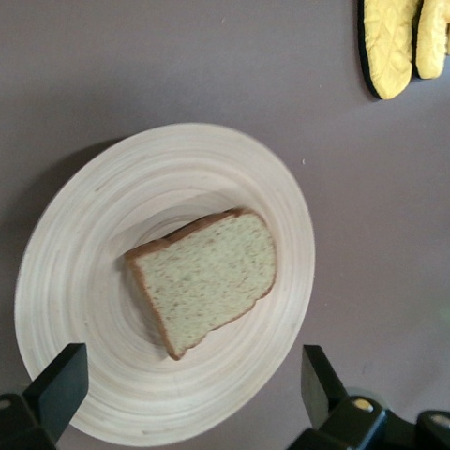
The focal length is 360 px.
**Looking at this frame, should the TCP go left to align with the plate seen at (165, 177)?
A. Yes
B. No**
A.

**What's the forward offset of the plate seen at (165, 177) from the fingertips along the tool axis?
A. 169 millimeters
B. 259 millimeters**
A.

